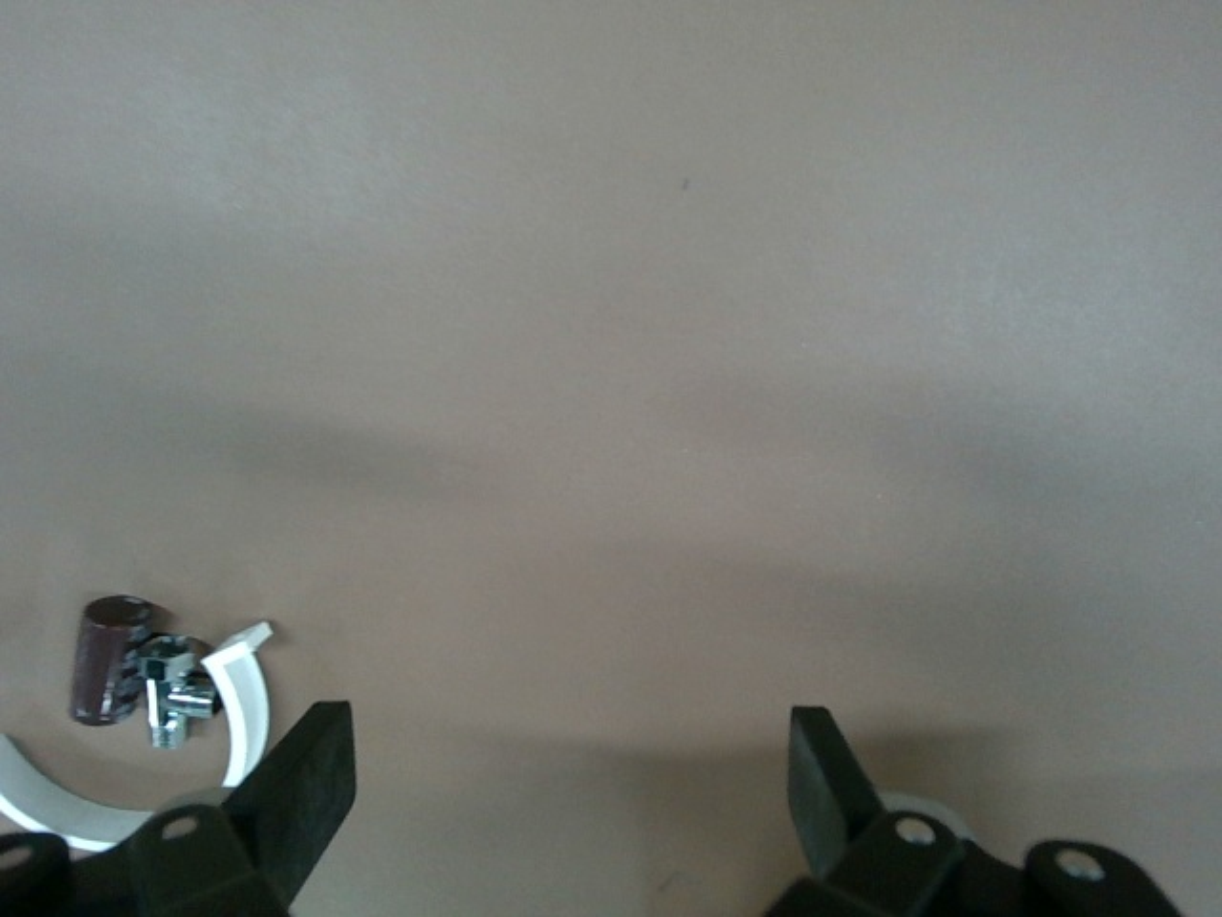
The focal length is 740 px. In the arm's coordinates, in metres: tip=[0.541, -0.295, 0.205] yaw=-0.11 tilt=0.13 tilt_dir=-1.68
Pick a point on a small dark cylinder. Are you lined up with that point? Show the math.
Small dark cylinder: at (111, 660)
Going straight down, the gripper lands at: (596, 499)
Gap right in the image ≈ -0.244 m
Gap up in the image ≈ -0.074 m
Image right, in the arm's axes = (cos(yaw), sin(yaw)) = (cos(-0.11), sin(-0.11)) = (0.994, -0.110)
Image up, in the arm's axes = (-sin(yaw), cos(yaw)) = (0.110, 0.994)
Move = gap right × image right + gap up × image up = -0.244 × (0.994, -0.110) + (-0.074) × (0.110, 0.994) = (-0.251, -0.047) m
Goal = tip + move = (0.541, -0.295) + (-0.251, -0.047) = (0.290, -0.342) m
Distance to move = √((-0.251)² + (-0.047)²) = 0.255 m
Lined up (within 0.02 m)? 0.255 ≥ 0.02, so no
